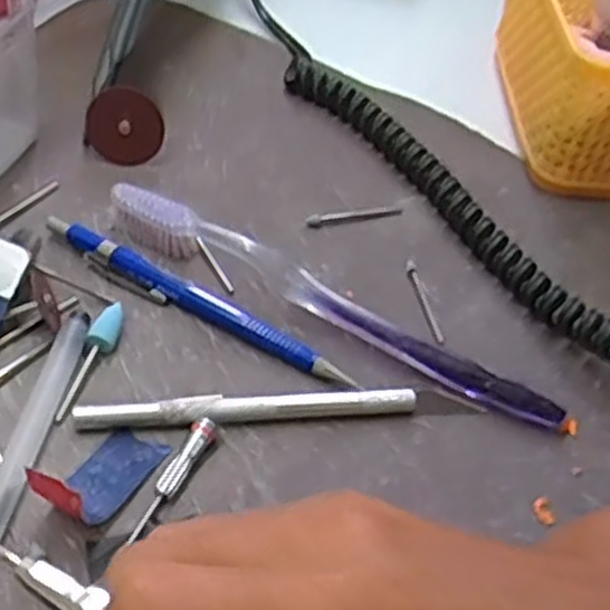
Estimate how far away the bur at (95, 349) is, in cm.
30.5
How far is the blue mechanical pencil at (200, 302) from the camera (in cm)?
32.4
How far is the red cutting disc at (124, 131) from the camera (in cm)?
36.8
